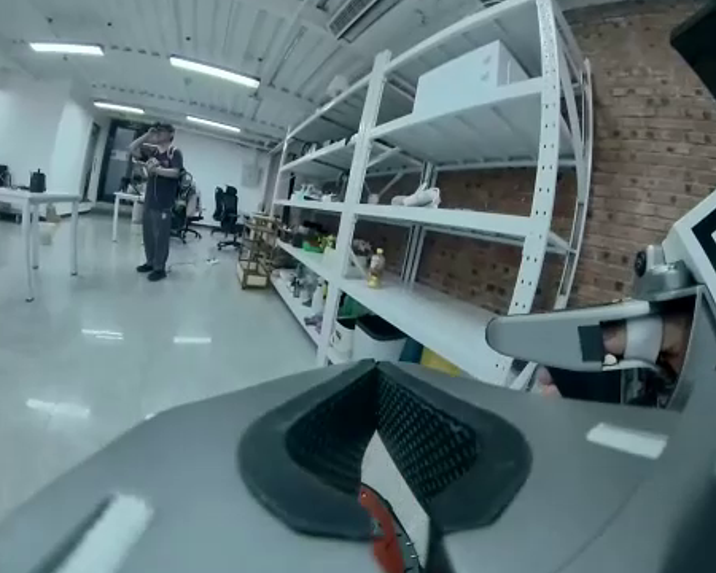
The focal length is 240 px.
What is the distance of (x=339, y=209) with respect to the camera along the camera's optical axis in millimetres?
1348

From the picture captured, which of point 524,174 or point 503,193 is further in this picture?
point 503,193

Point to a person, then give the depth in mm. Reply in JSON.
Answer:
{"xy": [158, 202], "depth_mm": 2036}

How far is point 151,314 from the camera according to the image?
1.53 metres

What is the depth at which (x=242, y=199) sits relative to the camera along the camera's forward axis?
528.1 cm

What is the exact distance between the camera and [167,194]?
6.810 ft

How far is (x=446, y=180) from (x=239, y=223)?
4.15m

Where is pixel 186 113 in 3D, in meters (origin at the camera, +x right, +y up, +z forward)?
(-3.630, 3.392, 3.561)

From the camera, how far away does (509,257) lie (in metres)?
1.14

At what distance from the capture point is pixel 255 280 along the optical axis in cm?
255.9

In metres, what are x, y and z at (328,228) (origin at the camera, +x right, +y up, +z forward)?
(-0.361, 0.696, 2.815)

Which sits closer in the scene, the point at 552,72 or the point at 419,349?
the point at 552,72

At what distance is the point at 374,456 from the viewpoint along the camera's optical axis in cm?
94.7

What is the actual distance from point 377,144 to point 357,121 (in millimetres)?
849

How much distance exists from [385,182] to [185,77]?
399.1 centimetres

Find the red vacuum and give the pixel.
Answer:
(387, 554)

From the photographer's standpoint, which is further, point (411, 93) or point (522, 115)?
point (411, 93)

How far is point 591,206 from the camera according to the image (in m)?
0.78

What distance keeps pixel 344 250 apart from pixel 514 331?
1193 mm
